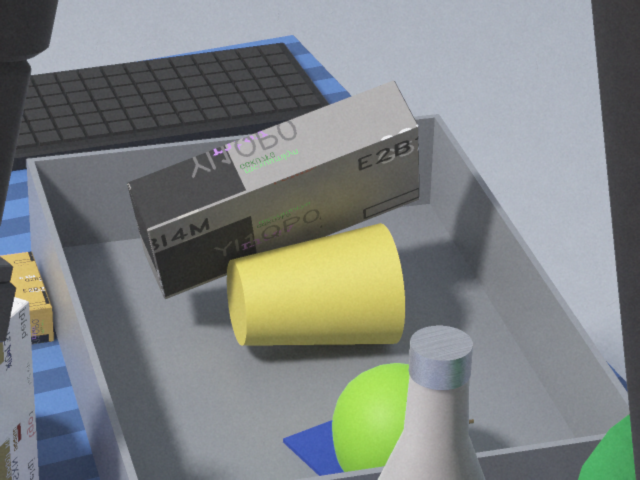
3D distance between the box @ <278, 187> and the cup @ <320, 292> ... 0.08 metres.
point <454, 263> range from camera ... 1.54 metres.
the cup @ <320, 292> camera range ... 1.39 metres.
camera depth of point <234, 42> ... 3.34 metres.
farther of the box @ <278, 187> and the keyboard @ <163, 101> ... The keyboard.
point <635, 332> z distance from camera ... 0.90 metres.
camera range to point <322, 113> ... 1.38 metres.
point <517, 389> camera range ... 1.40 metres.
